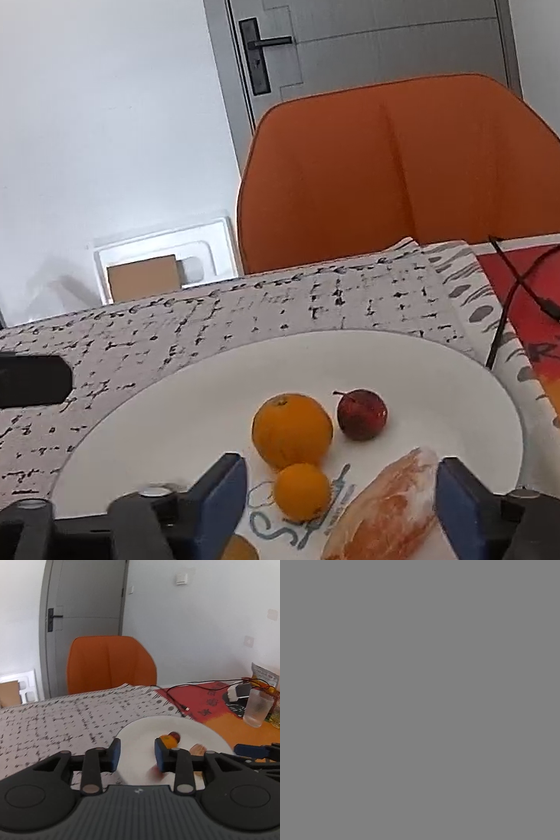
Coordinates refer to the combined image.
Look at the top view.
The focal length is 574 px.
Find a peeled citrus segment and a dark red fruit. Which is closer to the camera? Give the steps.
Peeled citrus segment: at (381, 526), depth ~ 20.3 cm
Dark red fruit: at (362, 413), depth ~ 27.5 cm
Compare the depths: 20.3 < 27.5
Closer: peeled citrus segment
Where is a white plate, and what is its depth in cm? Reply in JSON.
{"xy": [483, 430], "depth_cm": 23.3}
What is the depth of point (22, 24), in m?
1.455
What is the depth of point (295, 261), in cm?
73.1
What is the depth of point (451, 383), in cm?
26.8
